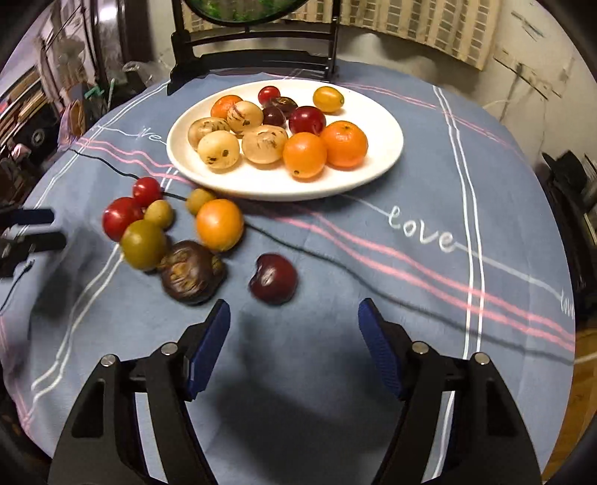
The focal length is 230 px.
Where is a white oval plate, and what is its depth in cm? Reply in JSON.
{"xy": [382, 157], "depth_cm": 19.4}
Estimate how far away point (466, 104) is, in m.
0.33
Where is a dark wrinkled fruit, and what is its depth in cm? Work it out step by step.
Location: (274, 280)
Endpoints: (266, 303), (282, 256)
Span in pixels = √((282 - 266)² + (303 - 256)²) = 50 px
Actual span ≈ 3.1 cm
Depth = focal length · actual span / span in pixels = 230 · 3.1 / 50 = 14.3 cm
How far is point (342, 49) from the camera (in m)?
0.72
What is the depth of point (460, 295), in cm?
14.1
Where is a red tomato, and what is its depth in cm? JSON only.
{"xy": [123, 211], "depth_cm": 15.2}
